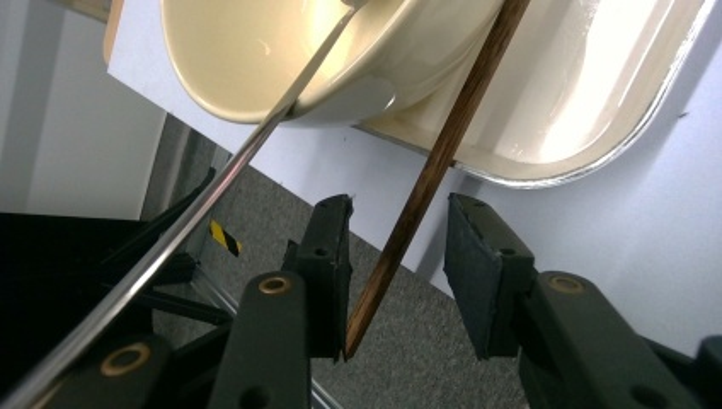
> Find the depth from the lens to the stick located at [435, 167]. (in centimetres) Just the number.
10.1
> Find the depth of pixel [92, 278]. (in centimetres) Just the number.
102.2
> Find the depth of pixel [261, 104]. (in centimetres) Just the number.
11.5
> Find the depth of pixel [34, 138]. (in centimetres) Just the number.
106.5
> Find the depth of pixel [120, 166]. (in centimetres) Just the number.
126.4
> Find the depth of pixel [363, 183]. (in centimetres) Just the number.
15.6
